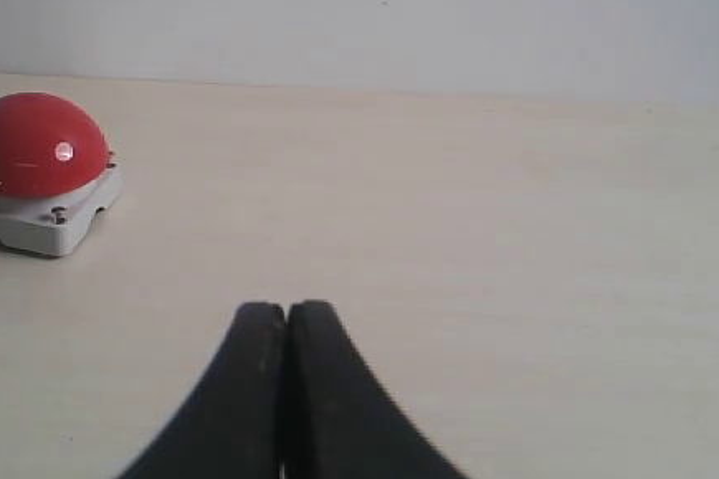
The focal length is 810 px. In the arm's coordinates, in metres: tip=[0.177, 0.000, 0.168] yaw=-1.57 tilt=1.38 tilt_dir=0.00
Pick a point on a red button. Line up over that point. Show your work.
Red button: pixel (28, 142)
Spot straight below the gripper: below the image
Gap right in the image ≈ -0.135 m
Gap up in the image ≈ 0.303 m
Image right, in the arm's axes = (cos(yaw), sin(yaw)) = (cos(-1.57), sin(-1.57)) = (0.001, -1.000)
Image up, in the arm's axes = (-sin(yaw), cos(yaw)) = (1.000, 0.001)
Move = gap right * image right + gap up * image up = -0.135 * (0.001, -1.000) + 0.303 * (1.000, 0.001) = (0.303, 0.135) m
Goal = tip + move = (0.177, 0.000) + (0.303, 0.135) = (0.480, 0.135) m
Distance to move = sqrt(0.303^2 + 0.135^2) = 0.332 m
Lined up to begin with (within 0.02 m)? 0.332 >= 0.02, so no
